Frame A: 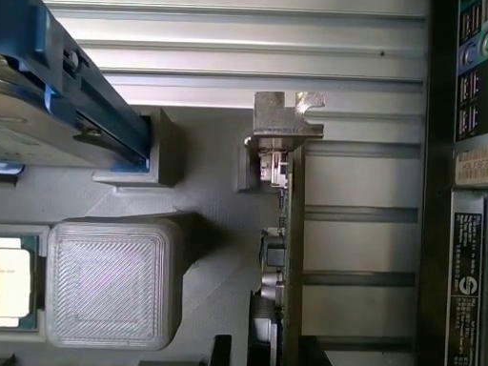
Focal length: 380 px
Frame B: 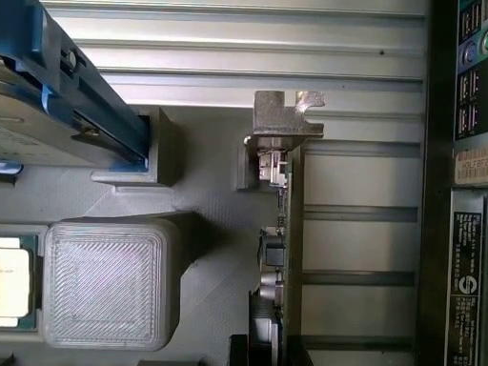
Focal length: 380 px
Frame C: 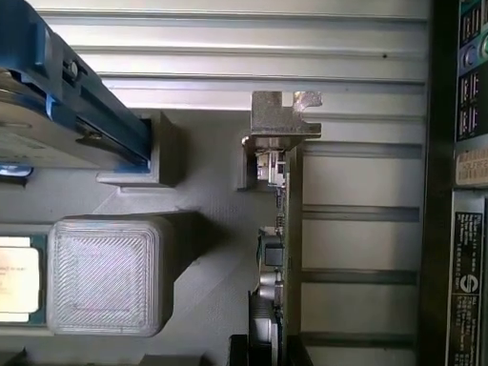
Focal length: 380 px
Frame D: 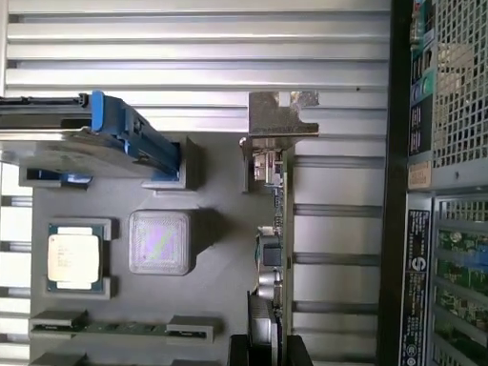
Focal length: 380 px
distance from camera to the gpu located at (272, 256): 13.3 centimeters
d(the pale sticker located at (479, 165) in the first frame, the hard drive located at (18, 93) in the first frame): 20.1 centimeters
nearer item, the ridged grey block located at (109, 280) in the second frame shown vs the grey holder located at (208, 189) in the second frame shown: the ridged grey block
